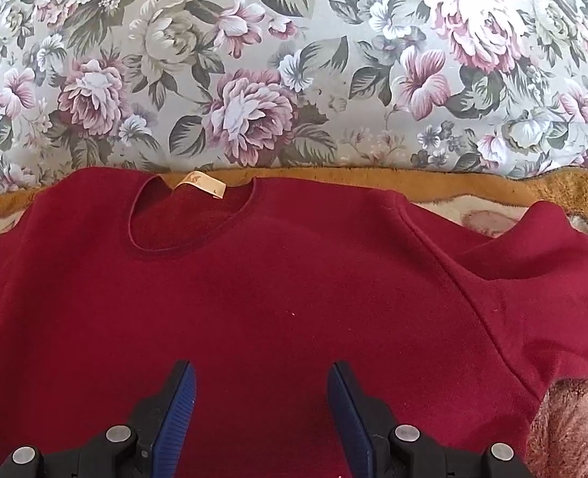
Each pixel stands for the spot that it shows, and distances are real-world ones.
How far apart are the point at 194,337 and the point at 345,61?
24.6 cm

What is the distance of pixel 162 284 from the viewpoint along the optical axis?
176mm

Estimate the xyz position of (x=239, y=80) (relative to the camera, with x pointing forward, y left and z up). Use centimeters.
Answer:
(26.1, 4.3, 13.8)

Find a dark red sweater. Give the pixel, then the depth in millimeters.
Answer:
(253, 312), 156 millimeters

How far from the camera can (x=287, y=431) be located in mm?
113

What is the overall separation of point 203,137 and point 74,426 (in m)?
0.251

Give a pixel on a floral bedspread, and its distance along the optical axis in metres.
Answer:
(253, 37), 0.246 metres

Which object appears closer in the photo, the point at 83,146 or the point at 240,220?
the point at 240,220

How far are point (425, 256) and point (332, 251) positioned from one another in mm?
51

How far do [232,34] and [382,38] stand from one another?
0.417ft

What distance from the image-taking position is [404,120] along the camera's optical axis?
27.7 cm

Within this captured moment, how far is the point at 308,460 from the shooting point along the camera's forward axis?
0.104 metres

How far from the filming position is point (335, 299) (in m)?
0.155

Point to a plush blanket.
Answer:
(587, 442)

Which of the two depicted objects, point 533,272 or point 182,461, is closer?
point 182,461

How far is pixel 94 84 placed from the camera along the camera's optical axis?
0.249m

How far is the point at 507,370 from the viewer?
4.67 inches

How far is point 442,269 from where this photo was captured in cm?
15.0

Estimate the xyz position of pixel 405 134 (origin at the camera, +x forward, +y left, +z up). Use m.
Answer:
(0.285, -0.104, 0.098)

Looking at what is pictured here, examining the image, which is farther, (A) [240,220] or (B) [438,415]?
(A) [240,220]
